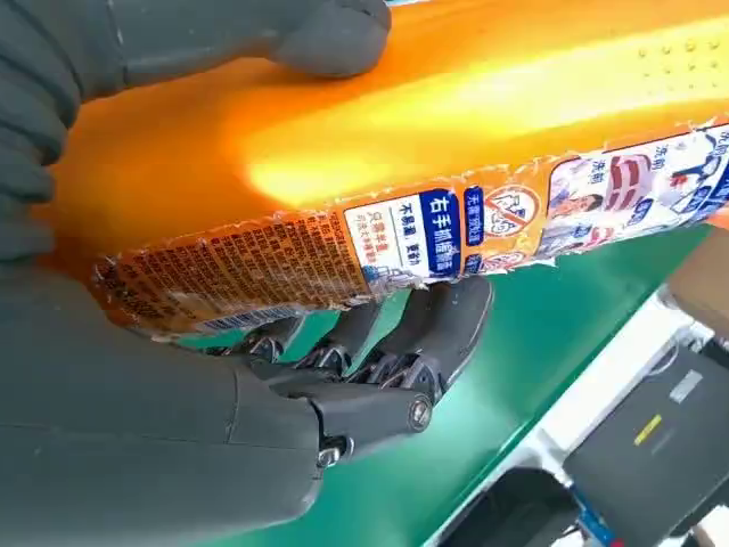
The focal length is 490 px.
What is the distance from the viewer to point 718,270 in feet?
2.130

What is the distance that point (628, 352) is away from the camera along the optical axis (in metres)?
0.709

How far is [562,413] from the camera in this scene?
0.734 m

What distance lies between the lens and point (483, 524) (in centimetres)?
80.4

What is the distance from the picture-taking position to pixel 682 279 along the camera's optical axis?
68.3cm

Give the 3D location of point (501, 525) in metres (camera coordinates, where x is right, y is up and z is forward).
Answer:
(0.224, -0.412, 0.786)

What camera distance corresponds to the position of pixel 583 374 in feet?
2.341

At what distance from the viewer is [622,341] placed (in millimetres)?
709

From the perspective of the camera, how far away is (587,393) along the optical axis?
28.38 inches

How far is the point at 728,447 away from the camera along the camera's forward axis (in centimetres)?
75.9

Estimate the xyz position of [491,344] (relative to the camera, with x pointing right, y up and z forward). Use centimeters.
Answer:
(13.8, -7.7, 52.7)
